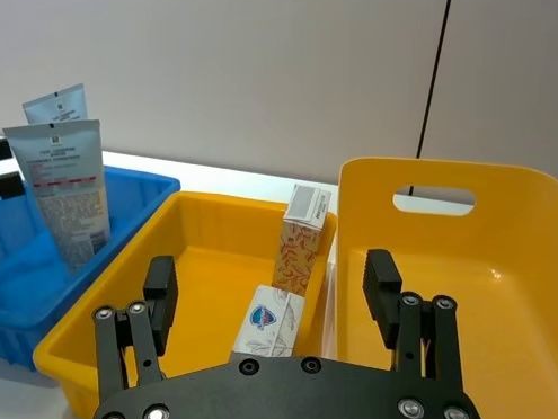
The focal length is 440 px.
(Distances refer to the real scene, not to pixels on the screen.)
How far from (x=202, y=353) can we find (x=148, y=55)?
0.417m

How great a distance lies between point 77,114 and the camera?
0.437 metres

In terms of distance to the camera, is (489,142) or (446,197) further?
(446,197)

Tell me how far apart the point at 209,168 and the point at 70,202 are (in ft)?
0.979

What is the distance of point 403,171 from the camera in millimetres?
420

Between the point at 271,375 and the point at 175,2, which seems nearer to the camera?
the point at 271,375

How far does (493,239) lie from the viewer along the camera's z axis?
1.487 feet

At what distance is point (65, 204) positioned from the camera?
0.383m

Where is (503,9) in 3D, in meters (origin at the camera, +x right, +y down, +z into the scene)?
(0.224, -0.200, 0.455)

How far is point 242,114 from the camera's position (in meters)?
0.609

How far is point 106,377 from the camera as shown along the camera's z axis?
0.434 ft

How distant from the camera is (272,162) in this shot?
638 mm

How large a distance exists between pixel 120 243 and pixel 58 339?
4.59 inches

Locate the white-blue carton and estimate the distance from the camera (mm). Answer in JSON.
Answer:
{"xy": [273, 320], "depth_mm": 272}

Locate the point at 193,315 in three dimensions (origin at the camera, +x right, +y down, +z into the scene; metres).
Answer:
(-0.081, 0.100, 0.409)

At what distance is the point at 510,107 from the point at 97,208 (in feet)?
1.470

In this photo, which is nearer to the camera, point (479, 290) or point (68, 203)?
point (68, 203)

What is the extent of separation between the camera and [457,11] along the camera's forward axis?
0.468 meters
